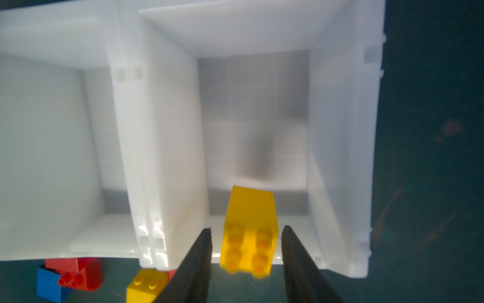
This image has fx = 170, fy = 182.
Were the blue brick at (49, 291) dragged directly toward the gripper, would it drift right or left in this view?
right
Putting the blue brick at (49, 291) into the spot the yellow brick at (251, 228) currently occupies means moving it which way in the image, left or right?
right
